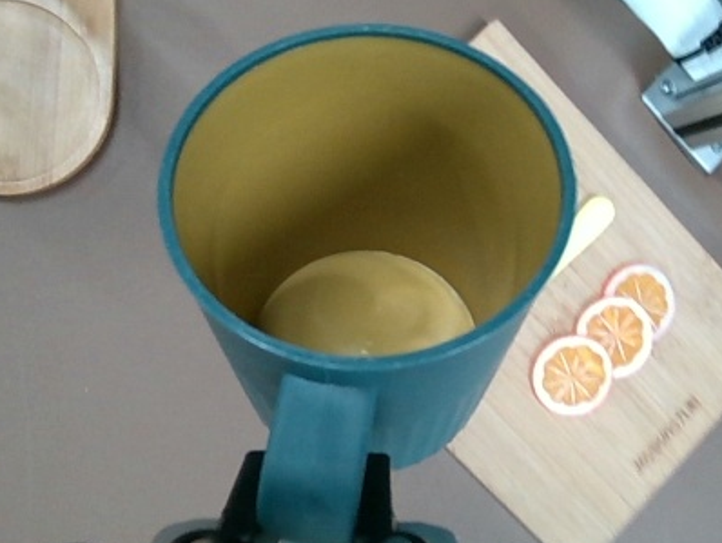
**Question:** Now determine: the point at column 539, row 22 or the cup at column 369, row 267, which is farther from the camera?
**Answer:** The point at column 539, row 22.

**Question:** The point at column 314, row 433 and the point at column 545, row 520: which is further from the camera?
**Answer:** The point at column 545, row 520.

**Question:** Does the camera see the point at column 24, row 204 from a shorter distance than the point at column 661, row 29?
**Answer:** Yes.

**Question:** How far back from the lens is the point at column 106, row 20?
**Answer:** Approx. 46.1 centimeters.

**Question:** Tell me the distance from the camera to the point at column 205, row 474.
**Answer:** Approx. 48.1 centimeters.

